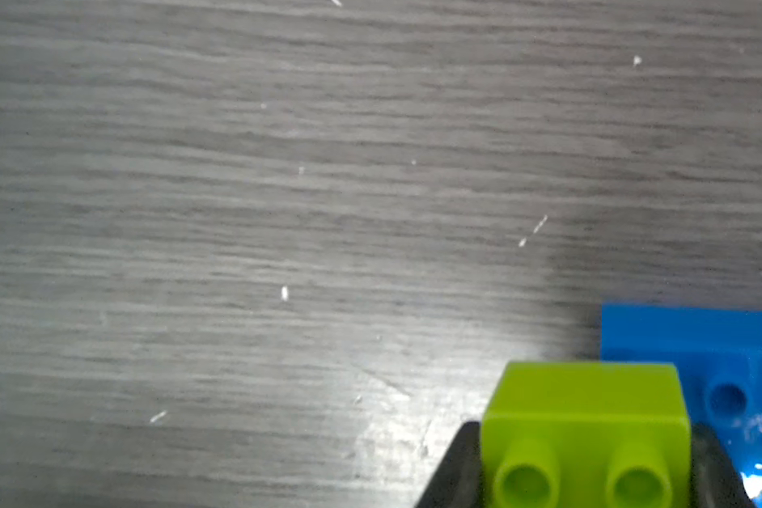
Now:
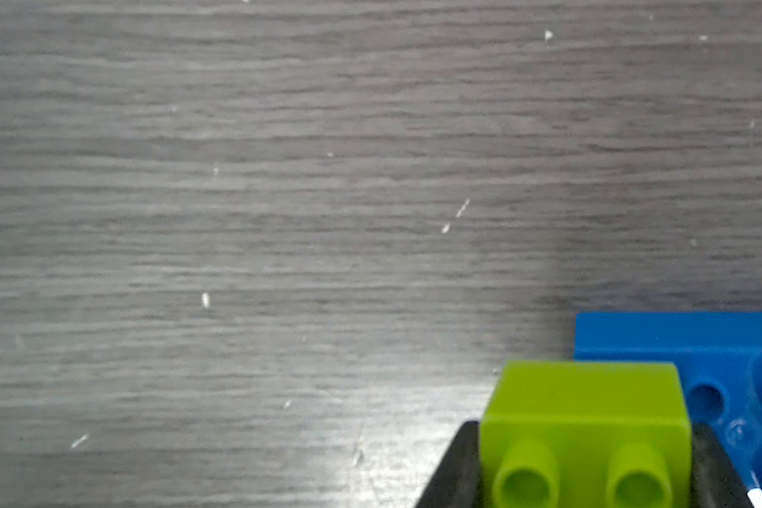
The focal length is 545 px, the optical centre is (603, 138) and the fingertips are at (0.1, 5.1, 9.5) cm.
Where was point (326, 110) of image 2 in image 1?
[412, 118]
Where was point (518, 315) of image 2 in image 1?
[587, 332]
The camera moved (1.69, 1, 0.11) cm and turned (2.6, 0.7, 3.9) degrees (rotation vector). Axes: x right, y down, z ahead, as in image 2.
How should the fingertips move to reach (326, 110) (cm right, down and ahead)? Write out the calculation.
Same point in image 1: (412, 118)
Lens distortion: small
Without the rotation = (412, 118) rotated by (-2.6, -0.7, -3.9) degrees = (404, 156)
Disparity in x = 404 - 326 = 78 px
Pixels from centre = 404 - 603 = -199 px
Depth = (focal length * move right - pixels from centre * move ahead) / disparity = (545 * 1.69 - (-199) * 0.11) / 78 = (921.05 - (-21.89)) / 78 = 942.94 / 78 = 12.1 cm
Right of the camera = (x - centre x) * depth / focal length = (326 - 603) * 12.1 / 545 = -6.1 cm
Down from the camera = (y - centre y) * depth / focal length = (110 - 138) * 12.1 / 545 = -0.6 cm
Offset = (right, down, depth) - fingertips = (-6.1, -0.6, 12.1) - (0.1, 5.1, 9.5) = (-6.2, -5.7, 2.6) cm
Between the fingers? no
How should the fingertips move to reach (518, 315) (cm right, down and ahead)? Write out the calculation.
Same point in image 1: (587, 332)
Lens distortion: small
Without the rotation = (587, 332) rotated by (-2.6, -0.7, -3.9) degrees = (594, 361)
Disparity in x = 594 - 518 = 76 px
Pixels from centre = 594 - 603 = -9 px
Depth = (focal length * move right - pixels from centre * move ahead) / disparity = (545 * 1.69 - (-9) * 0.11) / 76 = (921.05 - (-0.99)) / 76 = 922.04 / 76 = 12.1 cm
Right of the camera ~ -1.9 cm
Down from the camera ~ 3.7 cm
Offset = (right, down, depth) - fingertips = (-1.9, 3.7, 12.1) - (0.1, 5.1, 9.5) = (-2.0, -1.4, 2.6) cm
Between the fingers? no
